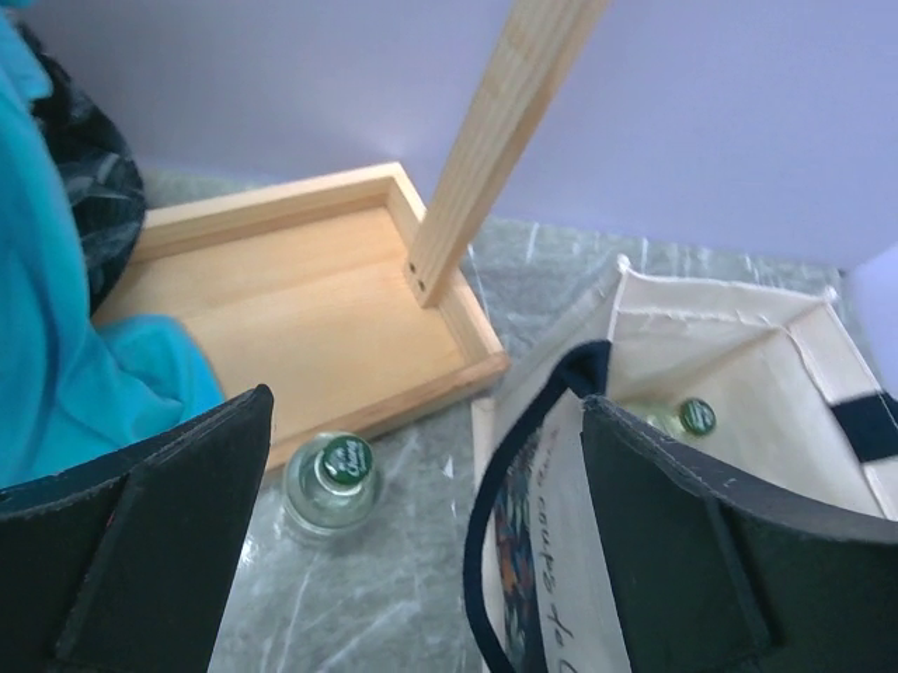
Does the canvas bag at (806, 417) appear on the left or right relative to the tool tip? Right!
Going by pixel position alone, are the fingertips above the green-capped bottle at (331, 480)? Yes.
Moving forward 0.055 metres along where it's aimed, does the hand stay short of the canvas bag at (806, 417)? Yes.
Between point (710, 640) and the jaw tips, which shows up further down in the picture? Point (710, 640).
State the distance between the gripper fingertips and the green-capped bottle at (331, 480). roughly 165 millimetres
